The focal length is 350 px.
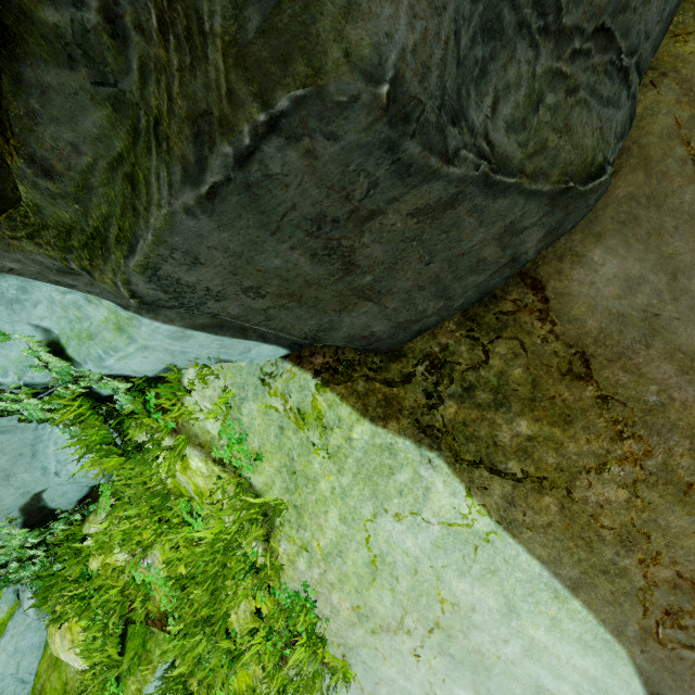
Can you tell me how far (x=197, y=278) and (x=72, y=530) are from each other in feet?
21.2

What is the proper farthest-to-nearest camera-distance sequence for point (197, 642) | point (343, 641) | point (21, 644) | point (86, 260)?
1. point (21, 644)
2. point (197, 642)
3. point (343, 641)
4. point (86, 260)

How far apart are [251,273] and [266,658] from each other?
171 inches

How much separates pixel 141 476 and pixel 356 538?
132 inches

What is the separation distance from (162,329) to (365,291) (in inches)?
70.1

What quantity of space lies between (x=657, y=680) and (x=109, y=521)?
6.58m

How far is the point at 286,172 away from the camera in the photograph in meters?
1.34

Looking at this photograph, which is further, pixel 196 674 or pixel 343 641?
pixel 196 674

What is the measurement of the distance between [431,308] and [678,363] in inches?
80.9

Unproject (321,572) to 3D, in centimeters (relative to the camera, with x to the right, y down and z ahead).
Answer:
(-26, 229, 353)

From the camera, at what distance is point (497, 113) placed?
5.37 ft

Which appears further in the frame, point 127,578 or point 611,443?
point 127,578

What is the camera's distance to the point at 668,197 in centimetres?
273

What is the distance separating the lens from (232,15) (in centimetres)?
100

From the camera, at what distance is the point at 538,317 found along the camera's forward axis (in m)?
2.86

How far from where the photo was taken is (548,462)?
284cm

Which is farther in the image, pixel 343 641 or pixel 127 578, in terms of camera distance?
pixel 127 578

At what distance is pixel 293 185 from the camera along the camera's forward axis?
1.40 m

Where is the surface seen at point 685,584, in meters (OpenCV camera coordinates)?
(2.50, 1.76, 2.57)

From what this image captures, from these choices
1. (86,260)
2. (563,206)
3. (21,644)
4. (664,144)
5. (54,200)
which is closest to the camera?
(54,200)

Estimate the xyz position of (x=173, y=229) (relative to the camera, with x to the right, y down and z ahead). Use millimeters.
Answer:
(-777, -525, 1550)

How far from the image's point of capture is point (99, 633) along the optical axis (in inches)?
214

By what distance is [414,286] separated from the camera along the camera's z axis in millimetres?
2311
